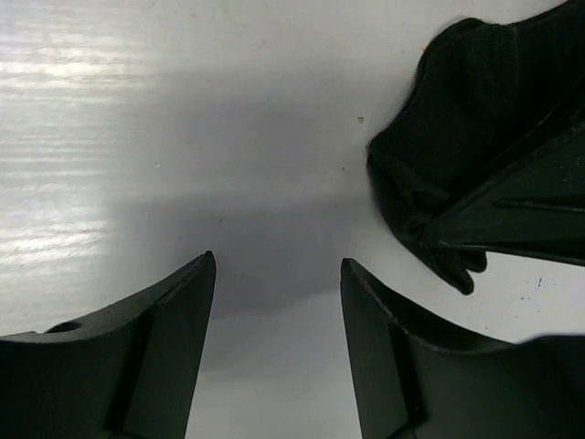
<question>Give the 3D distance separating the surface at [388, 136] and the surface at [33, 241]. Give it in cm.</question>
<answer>approximately 15.0cm</answer>
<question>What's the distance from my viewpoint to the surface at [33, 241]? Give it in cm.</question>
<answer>approximately 13.1cm</answer>
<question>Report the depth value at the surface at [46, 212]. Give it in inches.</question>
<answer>approximately 5.1in</answer>
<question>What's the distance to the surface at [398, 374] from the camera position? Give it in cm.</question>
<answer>approximately 7.0cm</answer>
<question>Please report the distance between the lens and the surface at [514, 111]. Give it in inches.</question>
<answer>approximately 6.8in</answer>
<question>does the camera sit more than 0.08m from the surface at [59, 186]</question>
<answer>yes</answer>
